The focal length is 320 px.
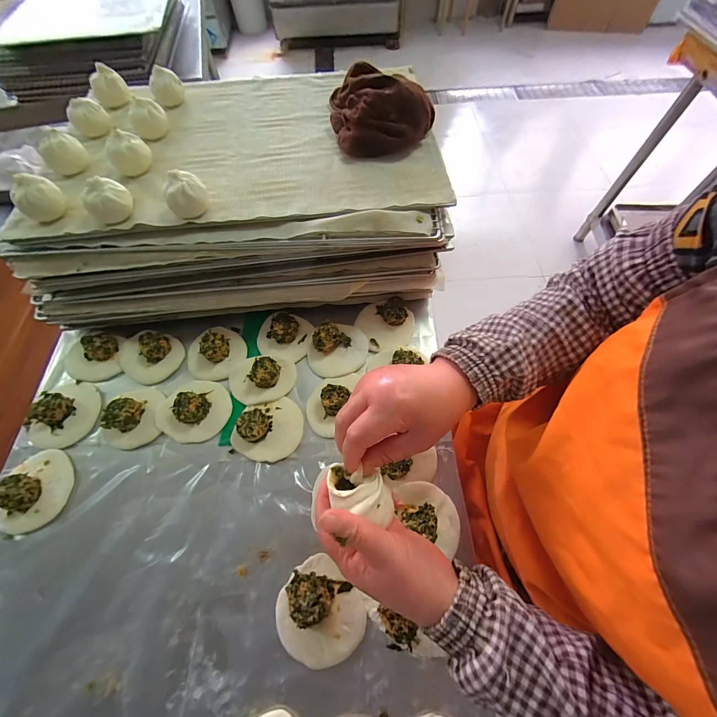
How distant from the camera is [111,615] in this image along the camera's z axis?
0.351 meters

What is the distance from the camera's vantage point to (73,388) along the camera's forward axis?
1.544ft

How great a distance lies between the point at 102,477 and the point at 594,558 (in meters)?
0.534

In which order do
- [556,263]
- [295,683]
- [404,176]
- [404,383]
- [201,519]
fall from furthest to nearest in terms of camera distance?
[556,263]
[404,176]
[201,519]
[295,683]
[404,383]

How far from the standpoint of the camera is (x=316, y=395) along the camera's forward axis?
0.455m

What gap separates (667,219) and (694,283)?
8.9 cm

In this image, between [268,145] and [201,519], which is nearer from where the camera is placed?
[201,519]

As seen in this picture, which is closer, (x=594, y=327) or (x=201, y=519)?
(x=594, y=327)

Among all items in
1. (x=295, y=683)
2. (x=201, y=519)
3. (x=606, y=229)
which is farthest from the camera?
(x=606, y=229)

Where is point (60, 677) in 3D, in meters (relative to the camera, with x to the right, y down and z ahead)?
(-0.307, 0.330, 0.329)

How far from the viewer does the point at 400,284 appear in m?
0.479

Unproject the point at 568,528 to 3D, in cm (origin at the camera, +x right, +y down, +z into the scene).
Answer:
(15.2, 12.3, 23.0)

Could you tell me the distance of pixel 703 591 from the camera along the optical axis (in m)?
0.140

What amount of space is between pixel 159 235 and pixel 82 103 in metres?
0.292

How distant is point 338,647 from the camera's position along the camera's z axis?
0.322 m

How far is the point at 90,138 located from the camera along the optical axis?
511 millimetres

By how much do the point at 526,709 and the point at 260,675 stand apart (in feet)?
0.860

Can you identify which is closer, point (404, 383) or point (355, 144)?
point (404, 383)

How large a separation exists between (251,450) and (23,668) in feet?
0.999

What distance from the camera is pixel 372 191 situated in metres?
0.431

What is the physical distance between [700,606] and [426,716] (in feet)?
0.957

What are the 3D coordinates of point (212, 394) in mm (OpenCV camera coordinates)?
(-211, 52, 460)

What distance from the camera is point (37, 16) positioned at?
85.3 cm
